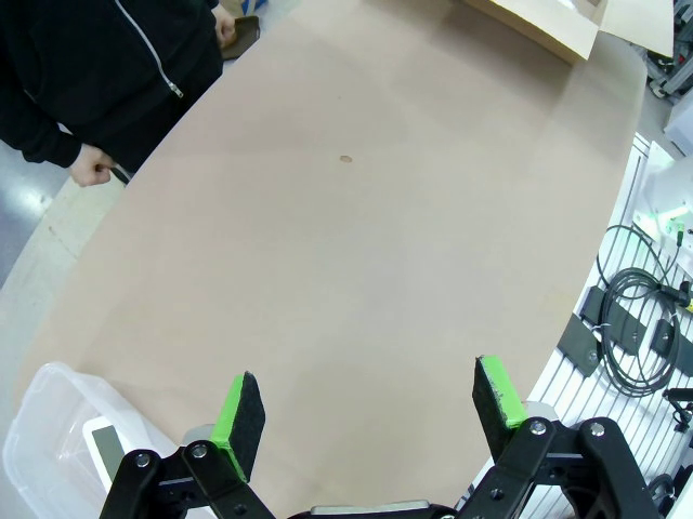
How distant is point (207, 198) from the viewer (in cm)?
48.4

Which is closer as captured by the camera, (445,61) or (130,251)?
(130,251)

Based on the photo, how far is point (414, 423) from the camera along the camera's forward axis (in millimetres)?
425

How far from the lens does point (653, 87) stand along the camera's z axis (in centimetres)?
151.6

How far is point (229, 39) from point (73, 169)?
1354mm

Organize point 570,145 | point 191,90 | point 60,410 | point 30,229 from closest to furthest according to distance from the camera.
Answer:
point 60,410 < point 570,145 < point 191,90 < point 30,229

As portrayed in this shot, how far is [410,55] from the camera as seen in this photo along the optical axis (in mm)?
529

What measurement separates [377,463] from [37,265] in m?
1.74

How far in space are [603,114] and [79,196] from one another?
73.38 inches

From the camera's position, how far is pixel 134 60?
0.46m

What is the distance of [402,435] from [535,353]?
19.2cm

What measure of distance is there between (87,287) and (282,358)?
0.967 feet

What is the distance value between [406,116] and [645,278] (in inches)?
21.58

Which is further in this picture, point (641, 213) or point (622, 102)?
point (641, 213)

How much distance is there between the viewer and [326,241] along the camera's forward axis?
0.47m

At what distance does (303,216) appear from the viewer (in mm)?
477

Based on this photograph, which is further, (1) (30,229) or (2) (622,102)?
(1) (30,229)

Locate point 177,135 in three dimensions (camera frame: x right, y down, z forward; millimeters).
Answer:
(-240, -184, 505)

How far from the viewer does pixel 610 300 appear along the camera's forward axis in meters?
0.58

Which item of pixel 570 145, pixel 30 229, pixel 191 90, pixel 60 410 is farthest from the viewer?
pixel 30 229

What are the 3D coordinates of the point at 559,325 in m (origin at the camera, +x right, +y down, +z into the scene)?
(0.273, 0.079, 0.446)

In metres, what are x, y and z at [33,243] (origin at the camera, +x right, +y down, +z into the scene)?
(-1.451, -0.095, 1.409)

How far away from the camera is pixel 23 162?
4.981 feet
